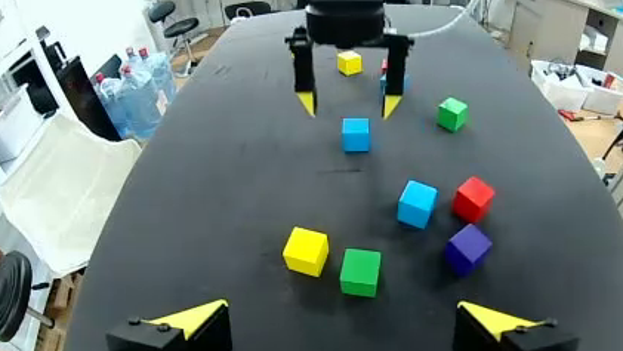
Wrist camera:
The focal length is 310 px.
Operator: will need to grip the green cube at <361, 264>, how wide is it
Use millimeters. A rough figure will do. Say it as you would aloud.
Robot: thirty millimetres
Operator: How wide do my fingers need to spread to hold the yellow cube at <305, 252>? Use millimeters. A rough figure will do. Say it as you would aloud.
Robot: thirty-six millimetres
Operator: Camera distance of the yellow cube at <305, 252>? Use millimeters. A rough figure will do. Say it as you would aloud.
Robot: two hundred sixty millimetres
